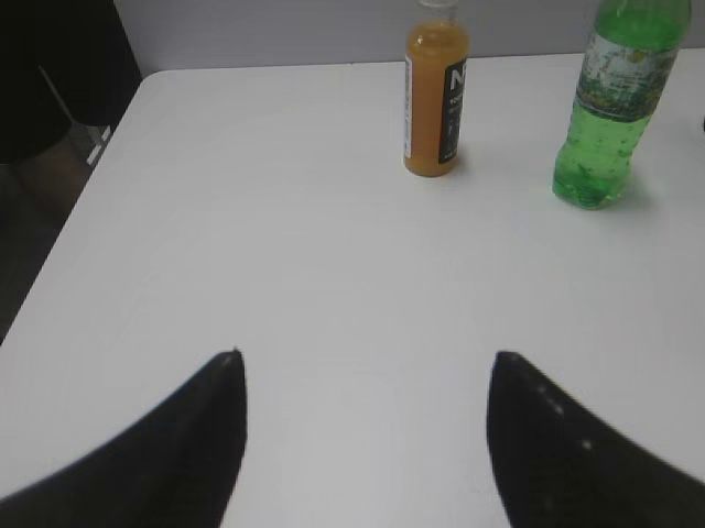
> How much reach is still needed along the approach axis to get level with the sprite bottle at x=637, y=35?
27.0 cm ahead.
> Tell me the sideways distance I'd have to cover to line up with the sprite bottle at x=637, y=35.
Roughly 17.4 cm right for the sprite bottle at x=637, y=35.
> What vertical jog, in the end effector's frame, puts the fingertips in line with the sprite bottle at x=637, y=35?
Shift 7.8 cm up to line up.
